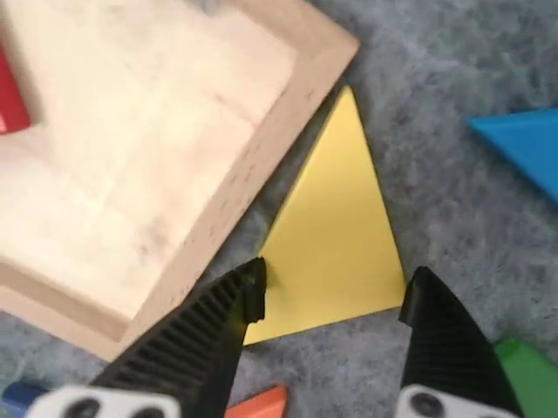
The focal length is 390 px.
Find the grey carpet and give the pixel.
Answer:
(453,200)

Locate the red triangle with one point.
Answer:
(10, 99)

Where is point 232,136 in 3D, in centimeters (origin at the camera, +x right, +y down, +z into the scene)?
(-3.3, -5.3, 30.7)

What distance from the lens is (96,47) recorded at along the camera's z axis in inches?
11.41

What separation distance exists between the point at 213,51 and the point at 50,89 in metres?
0.13

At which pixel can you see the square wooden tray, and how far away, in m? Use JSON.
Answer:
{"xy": [292, 108], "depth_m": 0.281}

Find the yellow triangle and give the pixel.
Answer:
[336, 226]

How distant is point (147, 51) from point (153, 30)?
15 millimetres

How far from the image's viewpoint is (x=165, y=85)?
0.973ft

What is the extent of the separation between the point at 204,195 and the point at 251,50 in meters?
0.12

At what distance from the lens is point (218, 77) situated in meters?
0.29

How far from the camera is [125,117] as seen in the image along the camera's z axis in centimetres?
30.9

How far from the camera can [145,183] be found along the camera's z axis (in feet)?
1.08

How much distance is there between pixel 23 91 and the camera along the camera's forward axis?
12.07 inches

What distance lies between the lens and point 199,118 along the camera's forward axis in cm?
30.4

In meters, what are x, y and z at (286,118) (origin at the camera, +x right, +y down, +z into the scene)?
(0.008, -0.062, 0.284)

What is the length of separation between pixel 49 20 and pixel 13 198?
0.511 ft

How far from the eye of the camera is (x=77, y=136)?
0.32m
